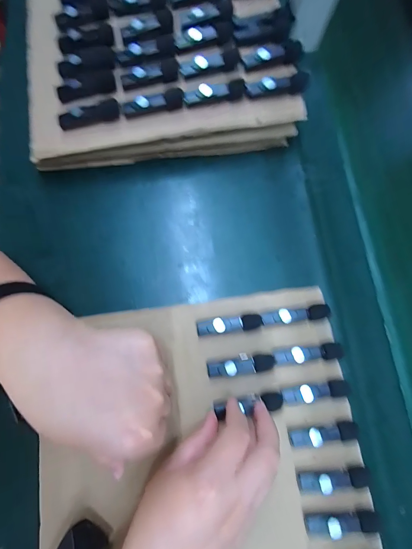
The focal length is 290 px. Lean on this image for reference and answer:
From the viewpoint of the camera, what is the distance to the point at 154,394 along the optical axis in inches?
7.46

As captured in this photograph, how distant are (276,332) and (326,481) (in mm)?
133

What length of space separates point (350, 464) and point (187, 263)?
0.805ft

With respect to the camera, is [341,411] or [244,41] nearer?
[341,411]

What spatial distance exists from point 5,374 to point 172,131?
26.7 centimetres

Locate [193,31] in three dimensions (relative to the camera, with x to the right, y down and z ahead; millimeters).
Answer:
(-13, -263, 312)

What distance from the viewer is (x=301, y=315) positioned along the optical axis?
0.955 ft

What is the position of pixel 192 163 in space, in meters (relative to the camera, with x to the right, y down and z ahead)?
(-0.016, -0.133, 0.345)

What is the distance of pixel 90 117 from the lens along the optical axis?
304mm

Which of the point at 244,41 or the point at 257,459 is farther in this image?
the point at 244,41

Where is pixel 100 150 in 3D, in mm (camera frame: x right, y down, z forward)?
(-114, -134, 311)

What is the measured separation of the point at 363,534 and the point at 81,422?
10.15 inches

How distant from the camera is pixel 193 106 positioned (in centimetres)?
30.3

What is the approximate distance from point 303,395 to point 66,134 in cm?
35.7

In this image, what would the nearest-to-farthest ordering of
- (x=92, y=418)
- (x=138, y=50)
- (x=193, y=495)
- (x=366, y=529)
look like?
(x=92, y=418) → (x=193, y=495) → (x=366, y=529) → (x=138, y=50)

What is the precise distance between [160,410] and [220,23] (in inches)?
15.29

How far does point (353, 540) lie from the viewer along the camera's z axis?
0.247m

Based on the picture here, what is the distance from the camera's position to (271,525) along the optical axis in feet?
0.836

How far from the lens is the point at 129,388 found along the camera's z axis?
18.5 centimetres

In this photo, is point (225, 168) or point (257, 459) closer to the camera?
point (257, 459)

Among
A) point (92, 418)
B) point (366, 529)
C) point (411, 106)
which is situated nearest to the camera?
point (92, 418)

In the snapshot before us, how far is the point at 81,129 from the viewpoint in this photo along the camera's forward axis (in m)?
0.308

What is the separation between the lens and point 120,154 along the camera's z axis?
324 millimetres
